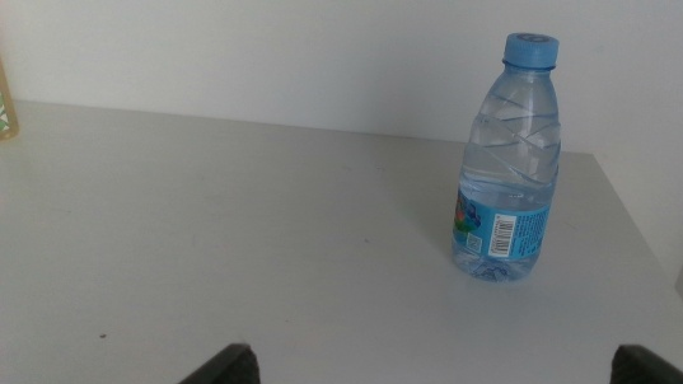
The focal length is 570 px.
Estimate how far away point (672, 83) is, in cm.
59.7
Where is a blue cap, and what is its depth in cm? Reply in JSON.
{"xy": [529, 52], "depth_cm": 34.5}
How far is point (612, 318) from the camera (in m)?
0.40
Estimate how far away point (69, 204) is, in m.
0.46
